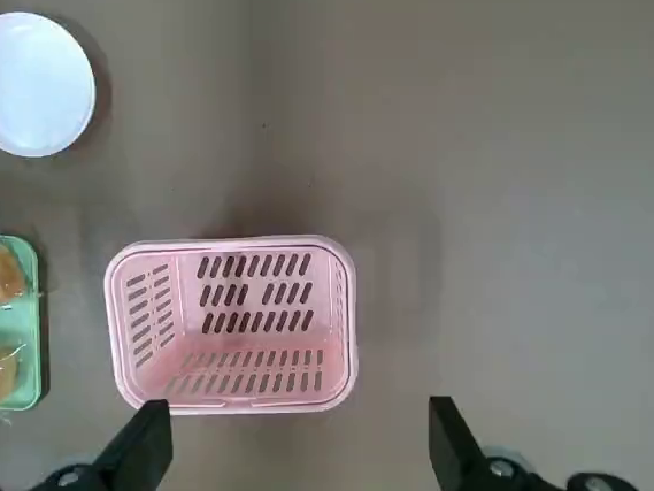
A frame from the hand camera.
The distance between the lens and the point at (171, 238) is 24.9 inches.
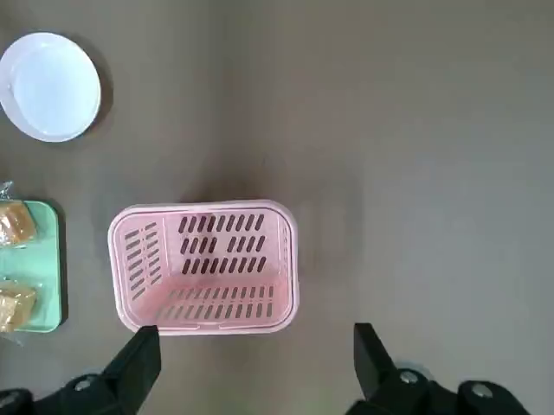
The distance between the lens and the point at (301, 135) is 23.7 inches.
